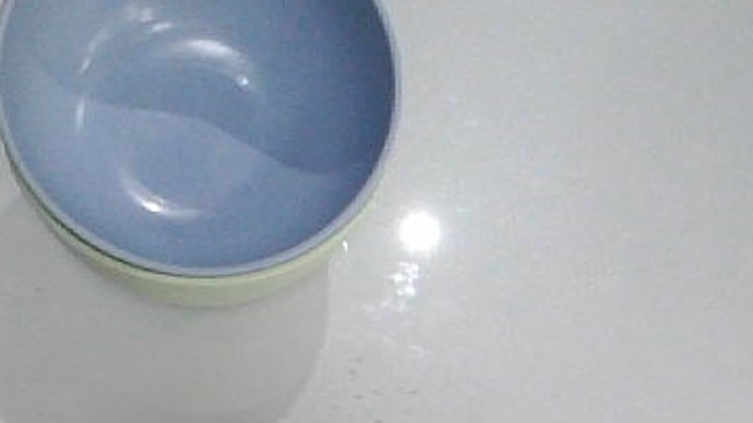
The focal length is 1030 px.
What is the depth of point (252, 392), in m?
0.375
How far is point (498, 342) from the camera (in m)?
0.388
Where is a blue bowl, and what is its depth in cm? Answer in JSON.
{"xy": [195, 76], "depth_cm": 38.9}
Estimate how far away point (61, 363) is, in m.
0.375
